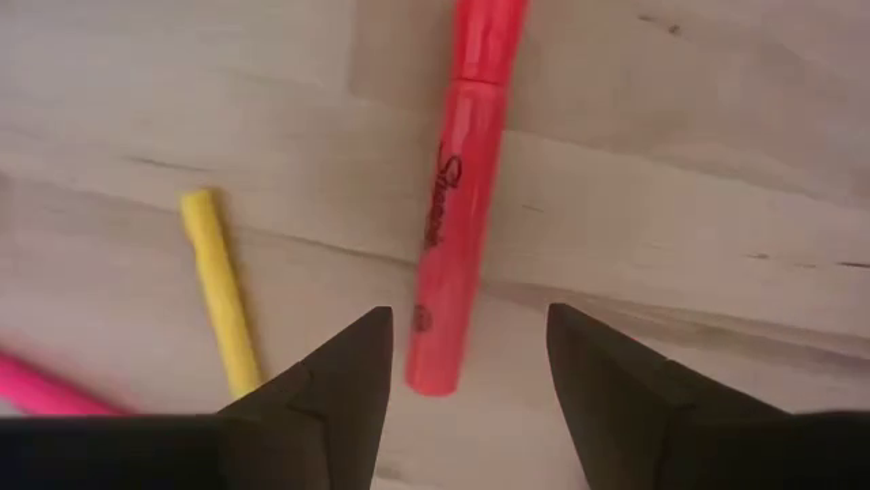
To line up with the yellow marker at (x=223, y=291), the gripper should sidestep left.
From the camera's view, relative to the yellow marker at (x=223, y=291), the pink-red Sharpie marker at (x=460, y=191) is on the right.
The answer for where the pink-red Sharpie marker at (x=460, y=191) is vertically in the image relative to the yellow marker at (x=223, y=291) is up.
